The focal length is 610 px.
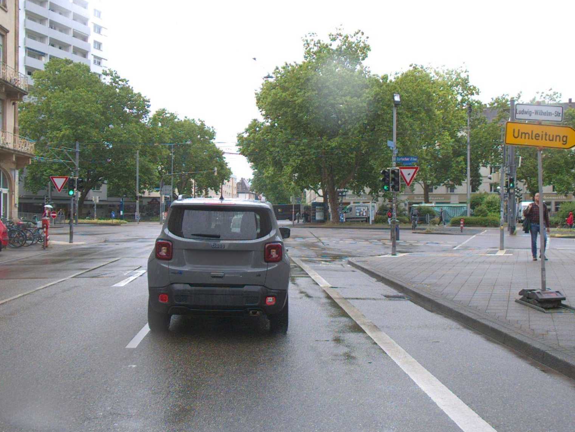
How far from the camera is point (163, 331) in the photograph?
7119 mm

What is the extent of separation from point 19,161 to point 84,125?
43.5 m

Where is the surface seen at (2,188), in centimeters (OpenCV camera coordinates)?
(-1690, -159, 3608)

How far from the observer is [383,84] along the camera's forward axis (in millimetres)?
63565

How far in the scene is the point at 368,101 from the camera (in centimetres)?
6235

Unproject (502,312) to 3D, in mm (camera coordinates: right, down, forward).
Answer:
(3178, 1351, 9098)

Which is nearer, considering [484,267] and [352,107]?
[484,267]

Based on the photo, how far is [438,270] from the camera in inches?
600

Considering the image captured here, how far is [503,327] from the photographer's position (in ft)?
25.9

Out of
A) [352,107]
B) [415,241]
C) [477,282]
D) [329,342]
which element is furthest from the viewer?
[352,107]

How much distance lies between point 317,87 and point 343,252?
42.7m

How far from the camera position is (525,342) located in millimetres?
7193

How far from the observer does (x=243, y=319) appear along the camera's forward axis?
7062mm

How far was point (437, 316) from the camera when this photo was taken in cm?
945

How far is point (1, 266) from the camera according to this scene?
18.3 m

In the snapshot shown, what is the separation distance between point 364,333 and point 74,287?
23.6 feet

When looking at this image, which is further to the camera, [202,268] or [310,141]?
[310,141]

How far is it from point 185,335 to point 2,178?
33168 millimetres

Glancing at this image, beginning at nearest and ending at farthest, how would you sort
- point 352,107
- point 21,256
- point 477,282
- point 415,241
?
point 477,282, point 21,256, point 415,241, point 352,107

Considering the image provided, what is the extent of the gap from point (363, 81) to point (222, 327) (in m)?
60.8

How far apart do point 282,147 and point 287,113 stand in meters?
3.47

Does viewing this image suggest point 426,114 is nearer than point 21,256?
No

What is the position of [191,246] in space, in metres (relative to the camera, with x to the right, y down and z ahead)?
(-1.10, 0.34, 6.96)
